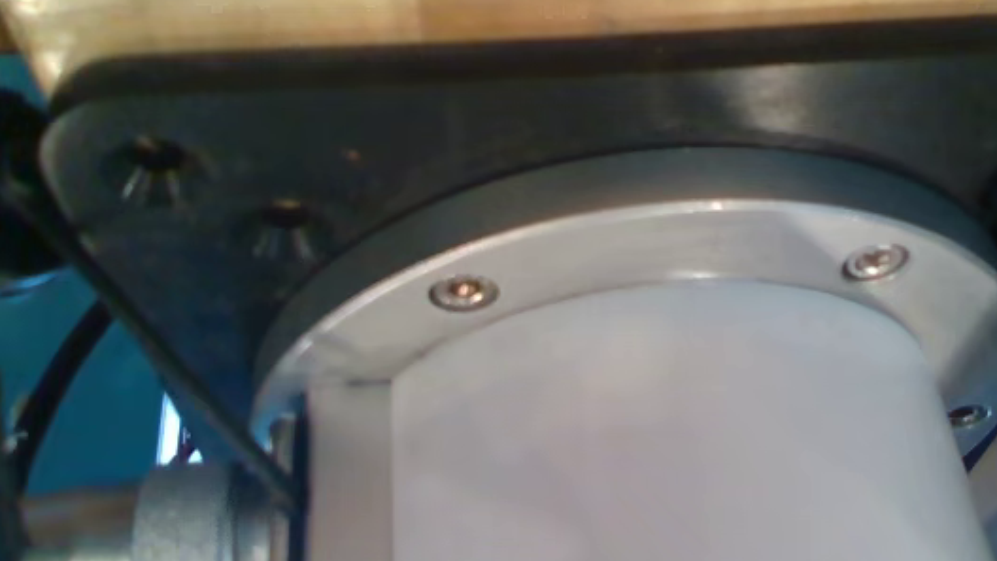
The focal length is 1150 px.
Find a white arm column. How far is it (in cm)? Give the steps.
Location: (678, 543)
Edges: (393, 534), (982, 534)
Apparent size = 982 - 393 = 589 px
Physical size: about 8.1 cm
Distance = focal length * physical size / apparent size = 1150 * 8.1 / 589 = 15.8 cm
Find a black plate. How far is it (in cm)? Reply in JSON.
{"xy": [567, 91], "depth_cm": 13.0}
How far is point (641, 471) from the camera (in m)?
0.150
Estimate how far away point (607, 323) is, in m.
0.148
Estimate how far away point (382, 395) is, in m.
0.153
